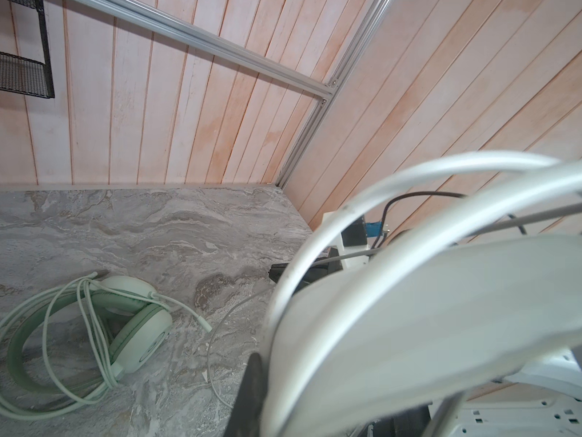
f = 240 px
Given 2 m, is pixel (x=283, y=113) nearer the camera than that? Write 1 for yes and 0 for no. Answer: 1
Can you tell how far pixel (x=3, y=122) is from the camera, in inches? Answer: Approximately 16.6 in.
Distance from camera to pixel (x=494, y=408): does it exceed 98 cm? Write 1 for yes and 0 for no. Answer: 0
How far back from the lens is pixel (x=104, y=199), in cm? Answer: Around 55.7 cm.
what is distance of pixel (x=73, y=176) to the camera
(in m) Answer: It's 0.555 m away.
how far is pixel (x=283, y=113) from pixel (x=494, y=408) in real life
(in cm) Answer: Close to 82.2 cm.
